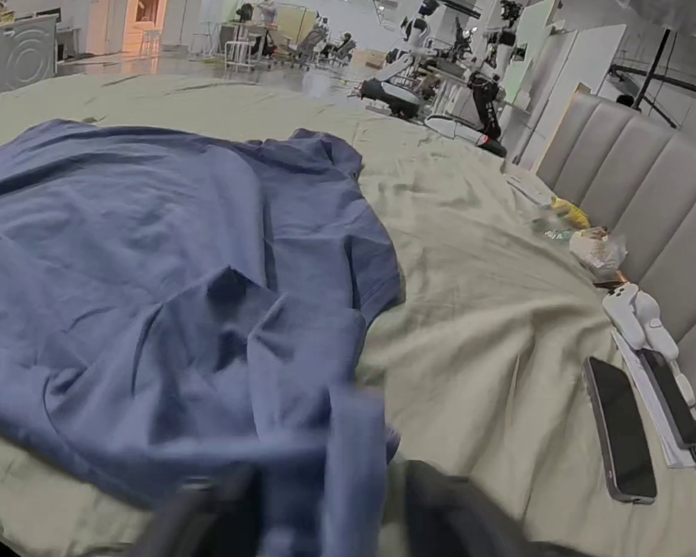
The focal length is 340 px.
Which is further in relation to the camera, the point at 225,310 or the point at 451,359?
the point at 451,359

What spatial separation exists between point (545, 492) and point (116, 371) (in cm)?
28.7

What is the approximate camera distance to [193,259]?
247 mm

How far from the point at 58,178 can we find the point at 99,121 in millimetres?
265

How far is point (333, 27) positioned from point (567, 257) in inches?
266.69

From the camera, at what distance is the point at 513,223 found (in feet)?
1.740

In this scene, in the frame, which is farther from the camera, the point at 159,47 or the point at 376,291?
the point at 159,47

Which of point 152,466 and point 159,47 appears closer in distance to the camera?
point 152,466

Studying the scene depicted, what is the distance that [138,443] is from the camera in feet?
0.407

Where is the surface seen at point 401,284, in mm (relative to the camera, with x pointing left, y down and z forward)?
(-50, 5, 314)

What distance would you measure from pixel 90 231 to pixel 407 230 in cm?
33.5

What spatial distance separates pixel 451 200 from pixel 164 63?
612.1 centimetres

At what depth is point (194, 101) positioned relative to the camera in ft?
2.135

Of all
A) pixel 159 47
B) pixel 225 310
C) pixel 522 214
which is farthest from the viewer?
pixel 159 47

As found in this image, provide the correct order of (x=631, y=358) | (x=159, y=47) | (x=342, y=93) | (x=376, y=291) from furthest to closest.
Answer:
(x=159, y=47)
(x=342, y=93)
(x=631, y=358)
(x=376, y=291)

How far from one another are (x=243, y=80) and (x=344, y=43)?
2683mm

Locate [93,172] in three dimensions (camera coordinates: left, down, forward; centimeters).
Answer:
(30.1, -13.8, 31.9)

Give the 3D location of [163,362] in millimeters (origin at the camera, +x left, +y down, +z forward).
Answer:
(103, 45, 166)

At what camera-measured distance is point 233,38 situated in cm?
484.2

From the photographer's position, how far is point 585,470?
20.0 centimetres

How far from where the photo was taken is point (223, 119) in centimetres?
57.4

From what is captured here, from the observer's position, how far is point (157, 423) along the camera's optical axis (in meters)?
0.137

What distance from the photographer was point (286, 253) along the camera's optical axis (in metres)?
0.282
